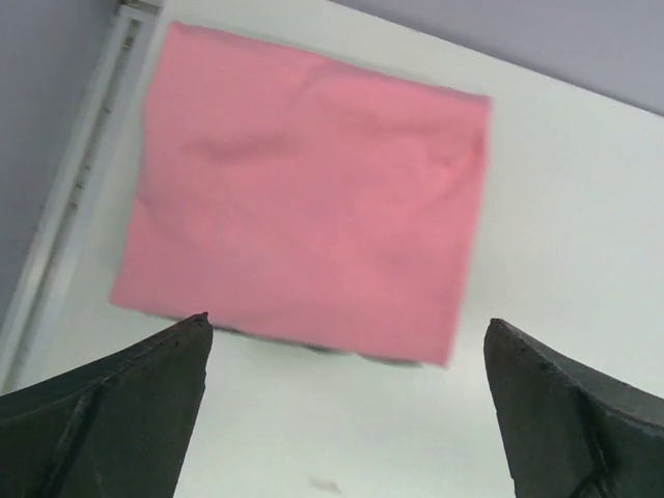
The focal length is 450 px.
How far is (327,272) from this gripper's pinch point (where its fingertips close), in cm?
16.3

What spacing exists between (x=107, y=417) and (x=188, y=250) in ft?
0.746

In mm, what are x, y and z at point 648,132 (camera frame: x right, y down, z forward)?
(330, -122, 433)

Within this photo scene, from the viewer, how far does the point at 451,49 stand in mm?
421

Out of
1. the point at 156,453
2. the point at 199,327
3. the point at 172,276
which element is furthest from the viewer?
the point at 172,276

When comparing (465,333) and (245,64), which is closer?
(245,64)

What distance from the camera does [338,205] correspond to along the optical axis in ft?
1.030

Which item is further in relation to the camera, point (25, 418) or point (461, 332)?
point (461, 332)

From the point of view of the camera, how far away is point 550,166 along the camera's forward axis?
1.370 ft

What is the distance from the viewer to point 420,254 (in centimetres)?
31.8

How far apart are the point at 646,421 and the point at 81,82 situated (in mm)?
465

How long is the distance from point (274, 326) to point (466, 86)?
289 mm

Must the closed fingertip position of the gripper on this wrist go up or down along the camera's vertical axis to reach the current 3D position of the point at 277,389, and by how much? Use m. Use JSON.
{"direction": "down", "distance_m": 0.090}

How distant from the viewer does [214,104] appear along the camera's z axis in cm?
32.2

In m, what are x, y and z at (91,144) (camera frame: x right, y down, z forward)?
(-0.201, -0.088, 0.394)

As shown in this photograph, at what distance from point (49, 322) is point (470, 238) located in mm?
334

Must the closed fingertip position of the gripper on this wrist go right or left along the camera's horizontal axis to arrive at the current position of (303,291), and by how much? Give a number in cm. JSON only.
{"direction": "left", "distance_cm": 2.4}

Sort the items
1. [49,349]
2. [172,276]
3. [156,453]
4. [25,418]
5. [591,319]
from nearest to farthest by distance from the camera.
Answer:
[25,418] < [156,453] < [172,276] < [49,349] < [591,319]

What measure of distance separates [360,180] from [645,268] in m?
0.318

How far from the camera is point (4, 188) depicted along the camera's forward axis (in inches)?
14.04

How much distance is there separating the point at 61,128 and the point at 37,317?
15.9cm

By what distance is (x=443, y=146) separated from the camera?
319 millimetres

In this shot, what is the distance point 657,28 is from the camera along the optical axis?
0.332 meters

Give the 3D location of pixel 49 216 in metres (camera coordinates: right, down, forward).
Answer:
(-0.233, -0.027, 0.389)

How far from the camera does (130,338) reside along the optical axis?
1.197 feet

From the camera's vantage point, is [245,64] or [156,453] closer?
[156,453]

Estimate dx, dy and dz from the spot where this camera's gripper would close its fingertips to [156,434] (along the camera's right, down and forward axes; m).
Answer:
(-0.048, 0.020, -0.037)
